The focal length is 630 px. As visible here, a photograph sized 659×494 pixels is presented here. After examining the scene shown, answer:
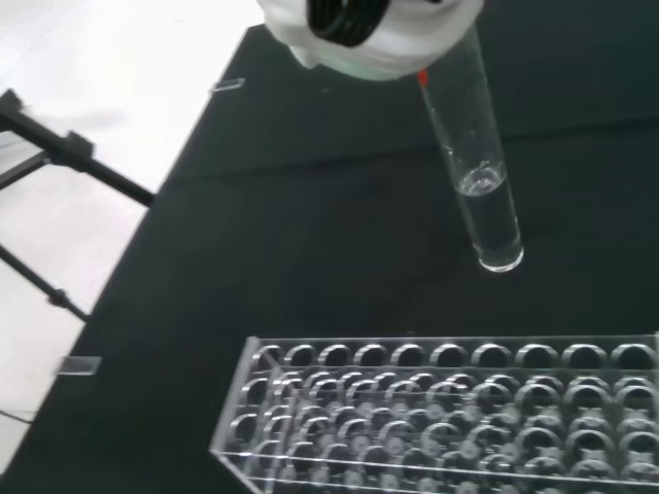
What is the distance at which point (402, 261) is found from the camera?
1.688 ft

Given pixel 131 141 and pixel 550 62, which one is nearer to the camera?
pixel 550 62

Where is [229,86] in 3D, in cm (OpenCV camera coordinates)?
(-13.5, -21.0, 82.2)

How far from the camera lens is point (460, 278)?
482 millimetres

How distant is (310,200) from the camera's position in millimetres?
609

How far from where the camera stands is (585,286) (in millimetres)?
441

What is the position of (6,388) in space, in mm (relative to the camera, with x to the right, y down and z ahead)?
(-902, 391, 1759)

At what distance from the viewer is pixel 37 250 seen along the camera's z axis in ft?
7.21

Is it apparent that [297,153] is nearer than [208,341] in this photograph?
No

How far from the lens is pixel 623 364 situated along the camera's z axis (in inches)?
14.57

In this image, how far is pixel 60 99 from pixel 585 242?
290.2cm

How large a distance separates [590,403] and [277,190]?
1.212 feet

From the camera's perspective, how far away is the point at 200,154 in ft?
2.41

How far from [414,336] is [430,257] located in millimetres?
75

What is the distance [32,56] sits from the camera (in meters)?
3.41

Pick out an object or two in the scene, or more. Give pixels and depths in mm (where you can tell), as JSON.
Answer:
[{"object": "tube", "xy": [477, 175]}, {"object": "rack", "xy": [454, 412], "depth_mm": 392}]

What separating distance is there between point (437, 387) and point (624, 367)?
10.9 centimetres

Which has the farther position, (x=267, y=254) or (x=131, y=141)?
(x=131, y=141)
